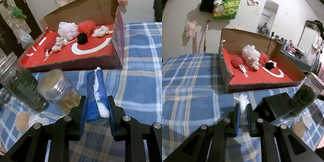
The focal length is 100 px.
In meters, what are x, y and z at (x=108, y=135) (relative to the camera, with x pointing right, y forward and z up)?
(0.034, 0.121, -0.076)

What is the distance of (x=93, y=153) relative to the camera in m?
0.11

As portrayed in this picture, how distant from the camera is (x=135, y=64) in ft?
0.58

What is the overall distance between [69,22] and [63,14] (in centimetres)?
4.9

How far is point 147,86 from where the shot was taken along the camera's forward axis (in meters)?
0.14

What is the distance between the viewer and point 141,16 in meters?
0.89

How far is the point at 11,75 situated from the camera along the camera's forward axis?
0.465 feet

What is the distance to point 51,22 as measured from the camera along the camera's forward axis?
0.43m

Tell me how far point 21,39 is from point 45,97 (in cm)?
150.6

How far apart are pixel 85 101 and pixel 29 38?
153.6cm

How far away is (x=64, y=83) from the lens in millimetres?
121

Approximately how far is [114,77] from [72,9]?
350 mm

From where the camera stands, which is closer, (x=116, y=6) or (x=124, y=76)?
(x=124, y=76)

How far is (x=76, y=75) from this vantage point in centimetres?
21.9

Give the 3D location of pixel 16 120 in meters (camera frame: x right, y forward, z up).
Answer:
(-0.169, 0.212, -0.103)

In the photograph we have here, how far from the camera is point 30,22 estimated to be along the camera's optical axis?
138.6cm

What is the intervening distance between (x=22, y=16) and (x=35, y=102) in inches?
64.45

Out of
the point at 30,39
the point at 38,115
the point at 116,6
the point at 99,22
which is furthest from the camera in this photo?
the point at 30,39

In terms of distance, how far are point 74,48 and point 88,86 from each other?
0.727 feet

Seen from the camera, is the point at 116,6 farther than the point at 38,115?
Yes

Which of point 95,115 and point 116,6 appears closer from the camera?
point 95,115

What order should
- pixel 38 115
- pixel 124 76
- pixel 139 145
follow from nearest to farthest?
pixel 139 145 < pixel 124 76 < pixel 38 115

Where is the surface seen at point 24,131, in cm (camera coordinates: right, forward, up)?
(-13.1, 18.3, -11.3)
